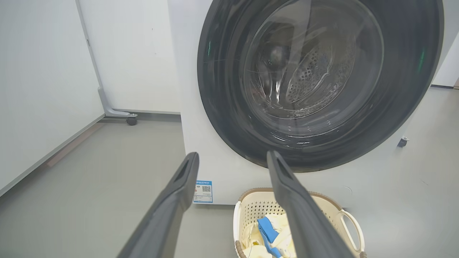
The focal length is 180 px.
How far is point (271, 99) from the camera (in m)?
0.44
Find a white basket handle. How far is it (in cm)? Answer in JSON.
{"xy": [343, 211], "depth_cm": 43.4}
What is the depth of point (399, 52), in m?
0.32
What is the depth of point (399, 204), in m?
0.62
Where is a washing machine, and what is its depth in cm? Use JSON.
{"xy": [306, 72], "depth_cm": 41.2}
